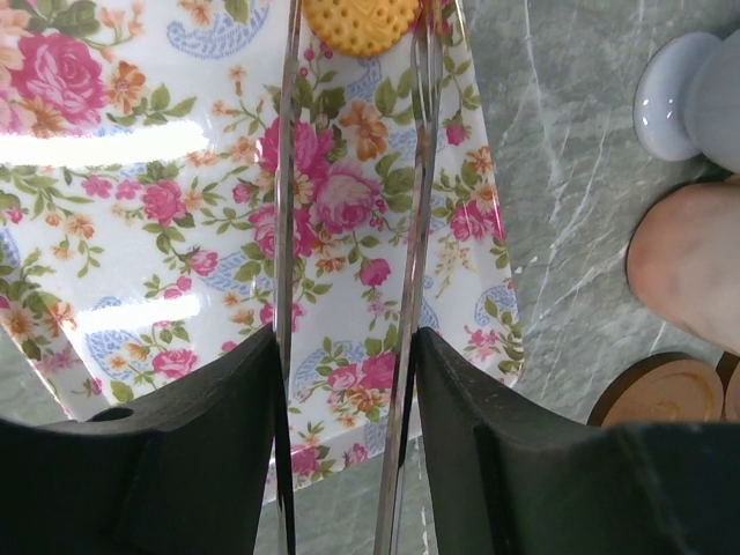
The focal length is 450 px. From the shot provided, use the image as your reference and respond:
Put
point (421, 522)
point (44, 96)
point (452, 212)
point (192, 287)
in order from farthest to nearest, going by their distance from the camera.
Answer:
1. point (421, 522)
2. point (452, 212)
3. point (192, 287)
4. point (44, 96)

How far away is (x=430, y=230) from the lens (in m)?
0.23

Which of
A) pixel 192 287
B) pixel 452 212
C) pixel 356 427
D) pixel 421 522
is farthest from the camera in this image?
pixel 421 522

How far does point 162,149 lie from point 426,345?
13.4 centimetres

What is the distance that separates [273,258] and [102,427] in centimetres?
14.7

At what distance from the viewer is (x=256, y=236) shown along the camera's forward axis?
202mm

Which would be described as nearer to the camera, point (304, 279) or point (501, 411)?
point (501, 411)

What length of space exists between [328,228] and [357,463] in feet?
0.42

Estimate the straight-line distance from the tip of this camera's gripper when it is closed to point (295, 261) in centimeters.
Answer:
7.3

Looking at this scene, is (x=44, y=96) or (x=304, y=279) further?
(x=304, y=279)

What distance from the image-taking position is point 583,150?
0.782ft

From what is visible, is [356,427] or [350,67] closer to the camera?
[350,67]

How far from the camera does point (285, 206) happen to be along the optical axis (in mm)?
198

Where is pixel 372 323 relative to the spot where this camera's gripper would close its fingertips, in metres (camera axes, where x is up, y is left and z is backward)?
(-0.004, -0.008, -0.083)

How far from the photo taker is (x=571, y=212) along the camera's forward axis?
24.9 cm

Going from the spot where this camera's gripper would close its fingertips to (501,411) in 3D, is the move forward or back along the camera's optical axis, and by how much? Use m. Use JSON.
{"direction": "back", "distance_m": 0.069}

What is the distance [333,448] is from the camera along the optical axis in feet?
0.81

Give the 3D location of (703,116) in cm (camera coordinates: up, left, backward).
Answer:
(7.8, -15.8, -21.2)

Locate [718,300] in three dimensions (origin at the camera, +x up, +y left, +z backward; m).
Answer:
(-0.009, -0.166, -0.212)

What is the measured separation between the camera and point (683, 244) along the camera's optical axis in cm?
22.9

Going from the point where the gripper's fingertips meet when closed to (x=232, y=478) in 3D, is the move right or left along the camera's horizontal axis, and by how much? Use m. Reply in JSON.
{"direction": "left", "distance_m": 0.022}

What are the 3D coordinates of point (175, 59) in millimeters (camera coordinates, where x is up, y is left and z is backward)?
(85, 74, -173)

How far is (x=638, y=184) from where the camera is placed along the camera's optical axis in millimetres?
255

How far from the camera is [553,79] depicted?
22.1 cm

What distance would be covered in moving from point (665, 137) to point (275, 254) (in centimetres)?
21.6

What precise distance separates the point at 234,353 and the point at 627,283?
253 millimetres

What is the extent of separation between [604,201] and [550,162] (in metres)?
0.04
